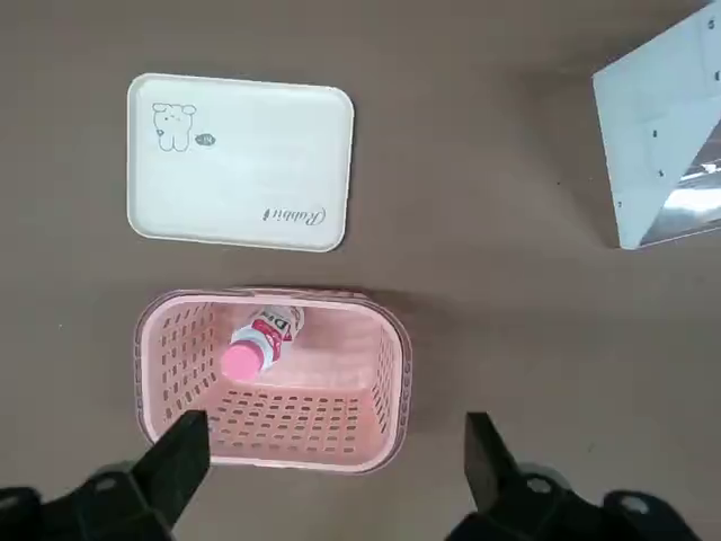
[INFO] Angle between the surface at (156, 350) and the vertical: 7°
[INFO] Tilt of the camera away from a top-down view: 8°
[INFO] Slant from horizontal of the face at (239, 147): 1°
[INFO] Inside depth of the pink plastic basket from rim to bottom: 17.1cm
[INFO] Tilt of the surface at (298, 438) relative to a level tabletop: 87°
